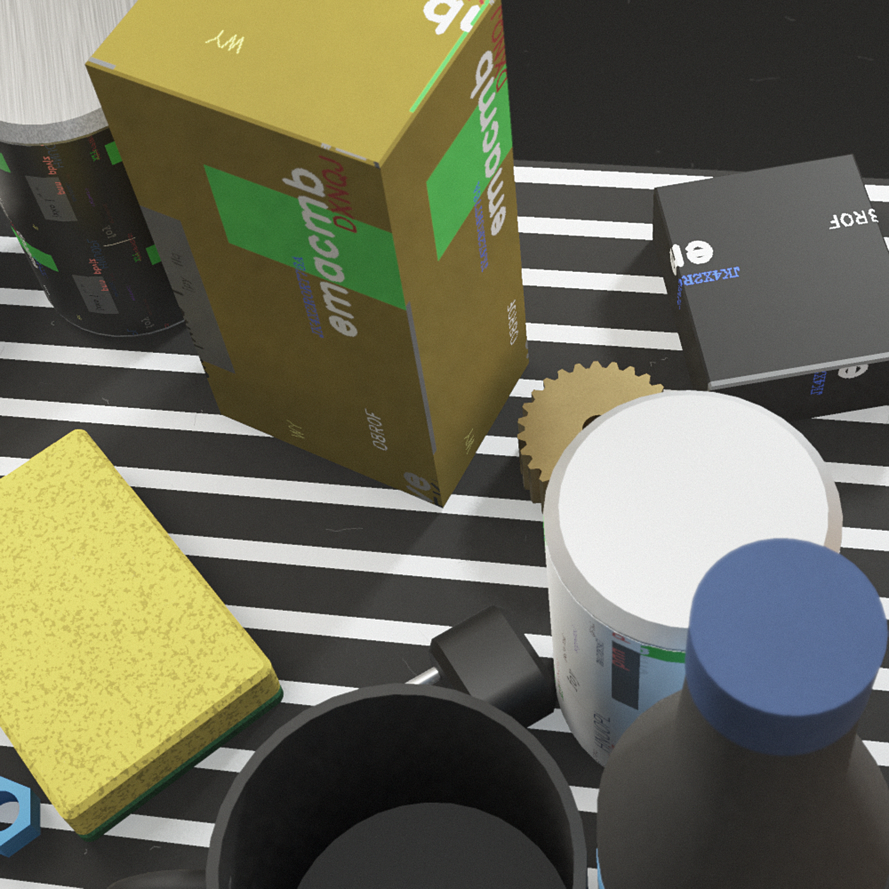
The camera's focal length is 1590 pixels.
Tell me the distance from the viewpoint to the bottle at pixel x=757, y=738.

The camera is separated from the bottle at pixel x=757, y=738 by 247 mm.

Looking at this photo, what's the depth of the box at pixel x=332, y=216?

The distance from the camera to the box at pixel x=332, y=216 is 409 mm.

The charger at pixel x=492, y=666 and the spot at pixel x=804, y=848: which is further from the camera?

Checking the charger at pixel x=492, y=666 against the spot at pixel x=804, y=848, the farther from the camera turns out to be the charger at pixel x=492, y=666.

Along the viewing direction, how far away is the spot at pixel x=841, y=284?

From where the picture was taken, the spot at pixel x=841, y=284 is about 522 mm away.

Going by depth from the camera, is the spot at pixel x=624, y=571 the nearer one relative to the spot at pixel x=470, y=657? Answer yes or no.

Yes.

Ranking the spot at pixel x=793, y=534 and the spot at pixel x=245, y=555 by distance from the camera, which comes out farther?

Between the spot at pixel x=245, y=555 and the spot at pixel x=793, y=534, the one that lies farther from the camera is the spot at pixel x=245, y=555.

